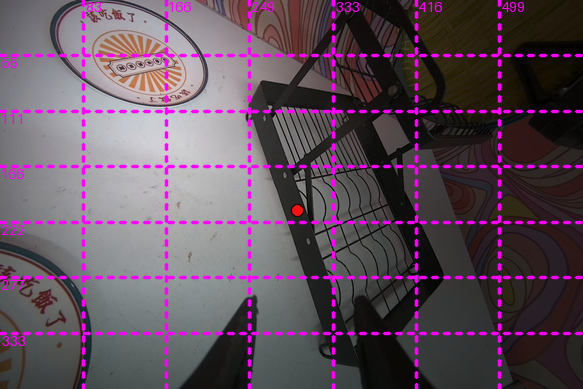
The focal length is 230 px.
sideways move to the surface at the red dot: 0.3 inches left
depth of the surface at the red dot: 12.8 inches
